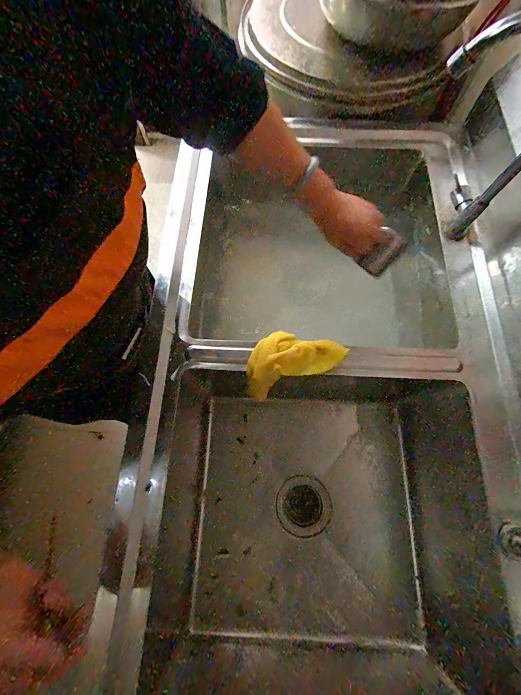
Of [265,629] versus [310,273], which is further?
[310,273]

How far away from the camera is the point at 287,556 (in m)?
0.580

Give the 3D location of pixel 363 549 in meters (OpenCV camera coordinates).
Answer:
(0.207, 0.406, 0.577)

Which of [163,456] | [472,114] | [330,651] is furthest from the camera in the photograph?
[472,114]

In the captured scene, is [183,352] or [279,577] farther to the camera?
[279,577]

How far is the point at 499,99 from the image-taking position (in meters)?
0.506

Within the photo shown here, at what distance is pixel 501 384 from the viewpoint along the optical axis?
1.468 feet

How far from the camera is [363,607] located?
0.536 meters

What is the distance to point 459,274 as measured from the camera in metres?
0.529

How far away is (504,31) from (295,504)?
2.490 ft

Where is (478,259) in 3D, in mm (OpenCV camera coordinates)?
(388, -157, 511)

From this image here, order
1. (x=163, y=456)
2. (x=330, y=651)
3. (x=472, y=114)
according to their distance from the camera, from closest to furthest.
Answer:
(x=163, y=456)
(x=330, y=651)
(x=472, y=114)

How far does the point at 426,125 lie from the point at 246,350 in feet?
2.108

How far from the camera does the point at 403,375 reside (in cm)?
45.6

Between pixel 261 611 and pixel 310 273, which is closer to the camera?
pixel 261 611

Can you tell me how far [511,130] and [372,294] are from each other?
14.15 inches

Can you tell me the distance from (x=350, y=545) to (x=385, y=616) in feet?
0.381

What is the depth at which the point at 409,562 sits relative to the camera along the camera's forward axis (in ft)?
1.807

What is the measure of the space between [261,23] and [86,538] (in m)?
1.156

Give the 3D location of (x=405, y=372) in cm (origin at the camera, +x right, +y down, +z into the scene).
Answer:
(23.0, 4.0, 45.6)

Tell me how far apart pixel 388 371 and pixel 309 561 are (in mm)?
422

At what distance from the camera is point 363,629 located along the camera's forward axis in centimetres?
52.1

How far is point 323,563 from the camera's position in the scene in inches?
22.51
